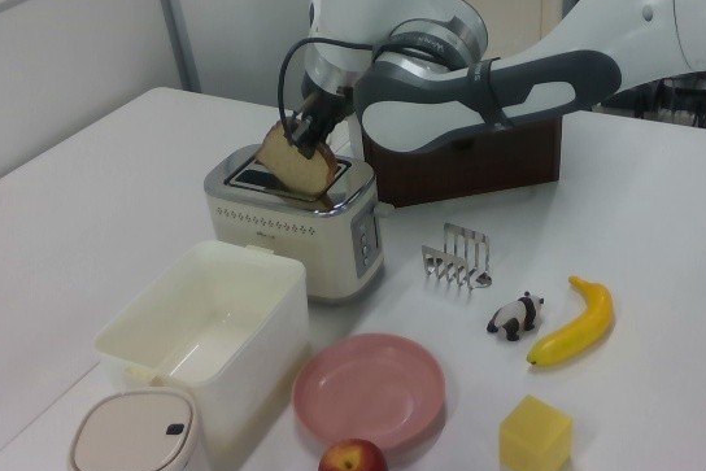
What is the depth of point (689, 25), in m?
0.626
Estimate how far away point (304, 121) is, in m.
0.957
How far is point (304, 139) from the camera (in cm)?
95.6
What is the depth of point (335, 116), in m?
0.938
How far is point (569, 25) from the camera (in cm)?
67.2
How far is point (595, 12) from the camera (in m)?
0.661
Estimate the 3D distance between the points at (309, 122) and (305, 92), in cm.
4.1
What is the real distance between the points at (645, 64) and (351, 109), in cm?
37.6
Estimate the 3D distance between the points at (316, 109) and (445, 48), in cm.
22.1
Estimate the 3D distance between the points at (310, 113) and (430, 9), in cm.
23.0
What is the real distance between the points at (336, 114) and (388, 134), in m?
0.189
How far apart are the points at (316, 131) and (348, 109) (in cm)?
8.1
